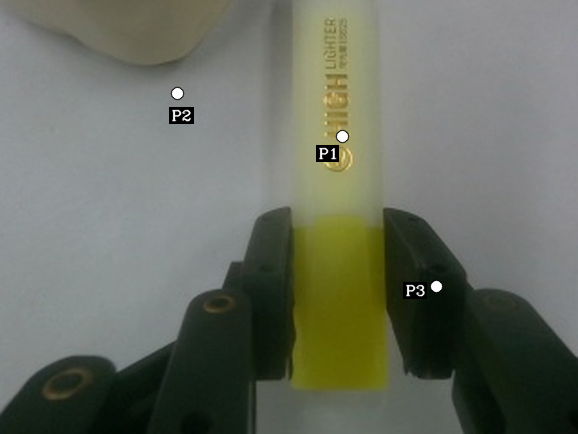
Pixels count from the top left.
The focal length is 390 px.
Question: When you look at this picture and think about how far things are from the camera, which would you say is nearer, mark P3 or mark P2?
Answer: mark P3

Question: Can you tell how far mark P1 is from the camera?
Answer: 3.5 in

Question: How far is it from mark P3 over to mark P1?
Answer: 1.6 in

